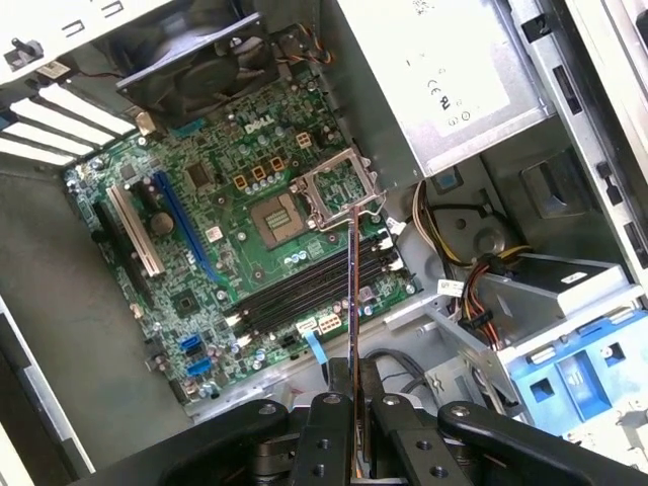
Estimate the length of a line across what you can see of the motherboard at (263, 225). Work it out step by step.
True size ≈ 24.9 cm
Edge pixels: (122, 289), (374, 176)
Apparent size = √((374 - 122)² + (289 - 176)²) = 276 px
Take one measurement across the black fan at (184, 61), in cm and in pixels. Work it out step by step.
True size ≈ 8.9 cm
Edge pixels: (119, 91), (264, 25)
Apparent size = √((264 - 119)² + (91 - 25)²) = 159 px
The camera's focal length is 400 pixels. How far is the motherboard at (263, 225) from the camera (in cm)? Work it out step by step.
Distance = focal length · true size / apparent size = 400 · 24.9 / 276 = 36.1 cm
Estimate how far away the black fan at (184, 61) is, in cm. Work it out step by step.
Distance = focal length · true size / apparent size = 400 · 8.9 / 159 = 22.4 cm
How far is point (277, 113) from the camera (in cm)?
35.9
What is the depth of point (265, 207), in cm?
35.9
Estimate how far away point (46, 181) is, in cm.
34.3
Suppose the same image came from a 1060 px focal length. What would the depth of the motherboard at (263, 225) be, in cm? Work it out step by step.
Distance = focal length · true size / apparent size = 1060 · 24.9 / 276 = 95.6 cm
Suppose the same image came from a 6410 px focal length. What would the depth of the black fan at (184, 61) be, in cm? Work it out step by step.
Distance = focal length · true size / apparent size = 6410 · 8.9 / 159 = 358.8 cm
